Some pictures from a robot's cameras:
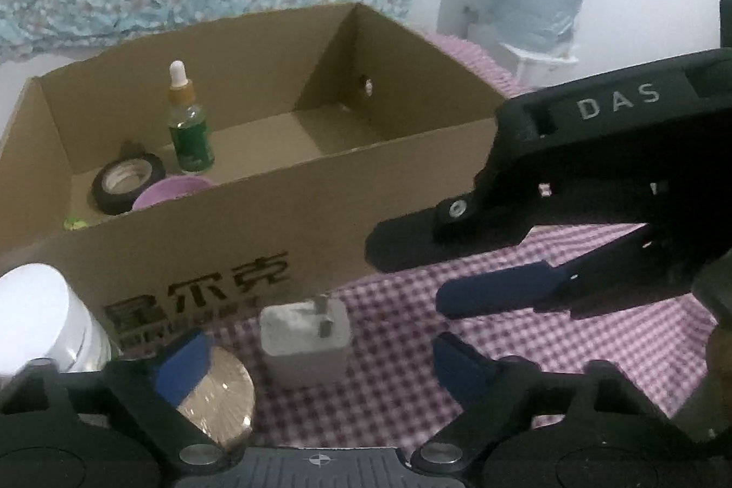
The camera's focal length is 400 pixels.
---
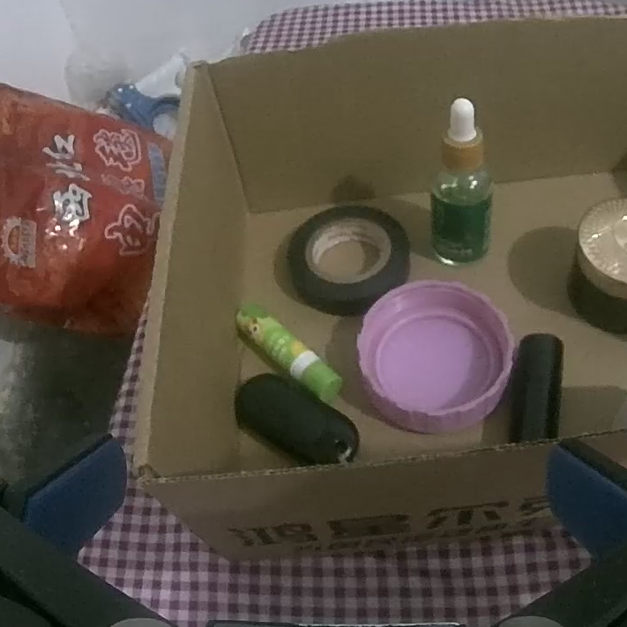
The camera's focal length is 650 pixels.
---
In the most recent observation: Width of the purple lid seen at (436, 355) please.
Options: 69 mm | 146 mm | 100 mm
69 mm
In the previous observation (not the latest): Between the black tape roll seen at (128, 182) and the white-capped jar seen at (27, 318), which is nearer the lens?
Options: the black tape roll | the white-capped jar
the white-capped jar
